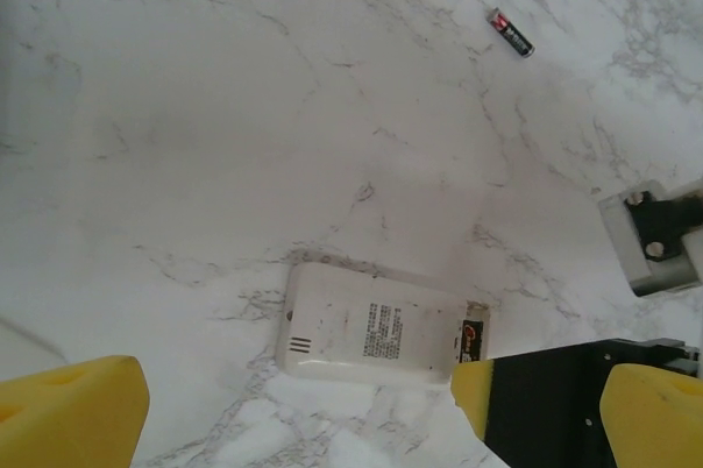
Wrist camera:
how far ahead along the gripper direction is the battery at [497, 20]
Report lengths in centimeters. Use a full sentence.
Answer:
Measured along the approach axis, the fingertips are short of the battery at [497, 20] by 28.4 cm.
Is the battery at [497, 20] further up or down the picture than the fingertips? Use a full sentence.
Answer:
The battery at [497, 20] is further up in the picture.
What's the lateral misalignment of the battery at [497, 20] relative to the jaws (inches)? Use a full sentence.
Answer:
The lateral move that lines the hand up with the battery at [497, 20] is 3.2 in right.
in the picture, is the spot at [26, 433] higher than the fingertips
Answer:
No.
